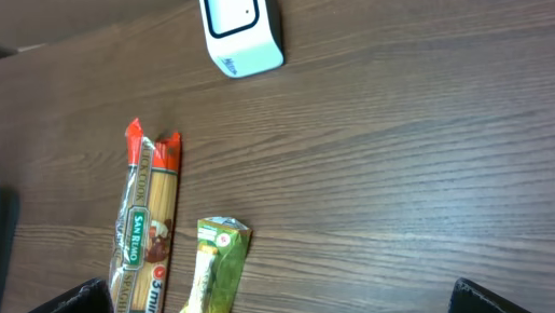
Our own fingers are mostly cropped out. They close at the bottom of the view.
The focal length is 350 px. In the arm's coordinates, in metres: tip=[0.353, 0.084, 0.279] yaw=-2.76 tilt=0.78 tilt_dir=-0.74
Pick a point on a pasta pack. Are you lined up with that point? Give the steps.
Pasta pack: pixel (138, 273)
Spot straight below the gripper: (392, 273)
Gap right in the picture ≈ -0.296 m
Gap up in the picture ≈ -0.006 m
Picture right, in the arm's axes = (cos(yaw), sin(yaw)) = (cos(-2.76), sin(-2.76)) = (-0.928, -0.372)
Picture up, in the arm's axes = (-sin(yaw), cos(yaw)) = (0.372, -0.928)
Move = gap right * picture right + gap up * picture up = -0.296 * (-0.928, -0.372) + (-0.006) * (0.372, -0.928) = (0.272, 0.116) m
Goal = tip + move = (0.353, 0.084) + (0.272, 0.116) = (0.625, 0.200) m
Distance to move = sqrt(0.272^2 + 0.116^2) = 0.296 m
Lined up (within 0.02 m)? 0.296 >= 0.02, so no
